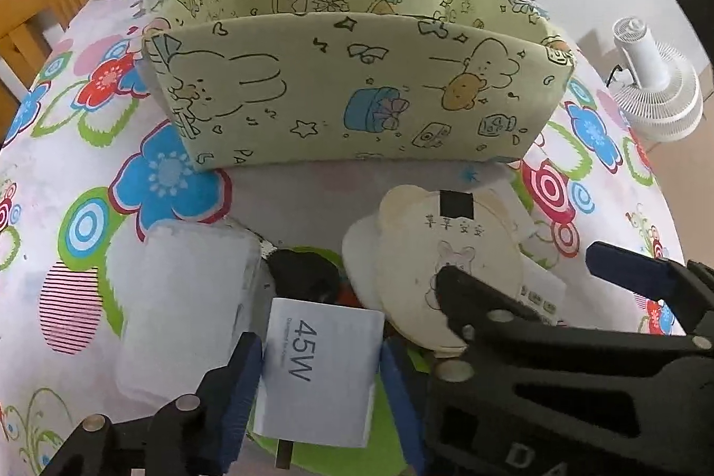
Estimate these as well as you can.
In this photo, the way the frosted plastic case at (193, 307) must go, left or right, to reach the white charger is right.
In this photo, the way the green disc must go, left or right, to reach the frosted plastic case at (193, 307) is left.
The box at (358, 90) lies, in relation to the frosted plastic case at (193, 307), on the right side of it in the image.
